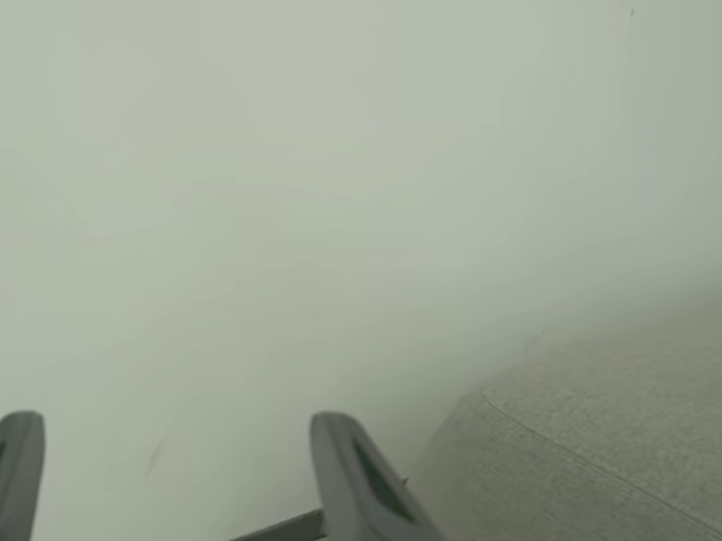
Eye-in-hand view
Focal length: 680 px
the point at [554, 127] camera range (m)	0.918
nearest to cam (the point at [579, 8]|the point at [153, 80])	point at [153, 80]
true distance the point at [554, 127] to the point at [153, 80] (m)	0.516
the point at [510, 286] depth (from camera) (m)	0.976
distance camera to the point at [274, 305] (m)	0.741
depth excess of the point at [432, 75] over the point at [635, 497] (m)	0.312
